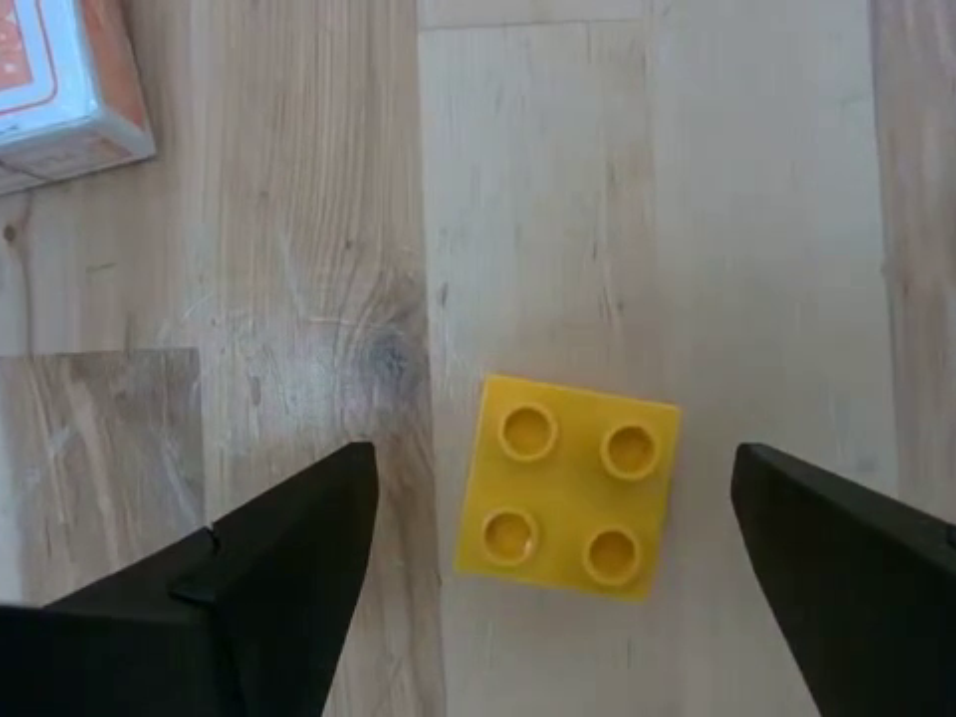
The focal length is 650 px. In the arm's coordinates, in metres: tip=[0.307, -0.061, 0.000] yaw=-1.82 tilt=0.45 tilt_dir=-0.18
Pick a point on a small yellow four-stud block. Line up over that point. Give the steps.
Small yellow four-stud block: at (572, 488)
Spot straight below the gripper: (563, 477)
Offset right in the image ≈ 0.000 m
Offset up in the image ≈ -0.001 m
Image right, in the arm's axes = (cos(yaw), sin(yaw)) = (cos(-1.82), sin(-1.82)) = (-0.247, -0.969)
Image up, in the arm's axes = (-sin(yaw), cos(yaw)) = (0.969, -0.247)
Move = offset right · image right + offset up · image up = 0.000 · (-0.247, -0.969) + (-0.001) · (0.969, -0.247) = (-0.001, 0.000) m
Goal = tip + move = (0.307, -0.061) + (-0.001, 0.000) = (0.306, -0.061) m
Distance to move = √((-0.001)² + 0.000²) = 0.001 m
Lined up already (within 0.02 m)? 0.001 < 0.02, so yes
